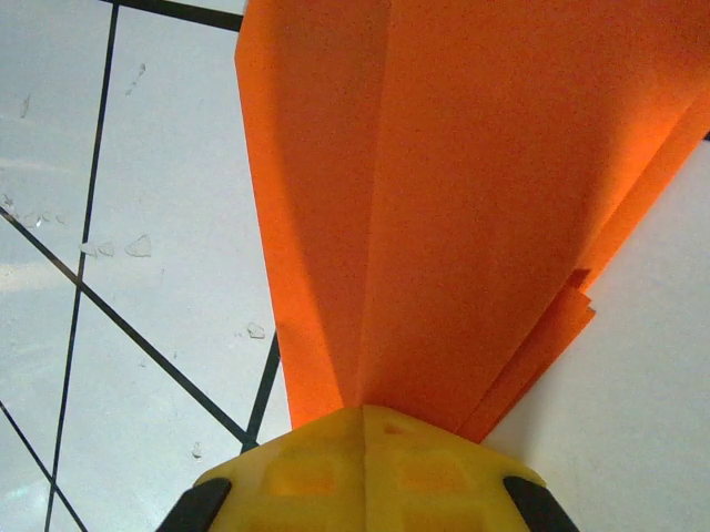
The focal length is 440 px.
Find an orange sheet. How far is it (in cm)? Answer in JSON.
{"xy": [455, 155], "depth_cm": 7.3}
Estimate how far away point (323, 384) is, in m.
0.098
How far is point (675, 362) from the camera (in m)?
0.063
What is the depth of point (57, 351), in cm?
18.2
